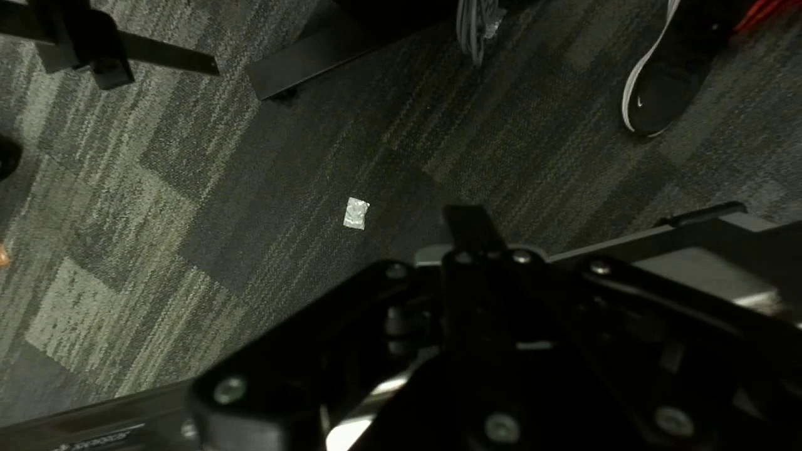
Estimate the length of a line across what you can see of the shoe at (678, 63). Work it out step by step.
Physical span ≈ 11.3 cm
Endpoints: (651, 48), (704, 78)
Apparent span = sqrt((704 - 651)^2 + (78 - 48)^2) = 61 px
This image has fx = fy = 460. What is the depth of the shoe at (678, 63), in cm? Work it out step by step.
Depth = focal length * physical span / apparent span = 460 * 11.3 / 61 = 85.2 cm
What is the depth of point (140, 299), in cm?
113.8
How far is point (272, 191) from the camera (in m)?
1.040
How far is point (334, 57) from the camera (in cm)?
91.8
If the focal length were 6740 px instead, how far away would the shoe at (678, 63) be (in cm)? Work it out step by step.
Depth = focal length * physical span / apparent span = 6740 * 11.3 / 61 = 1248.6 cm
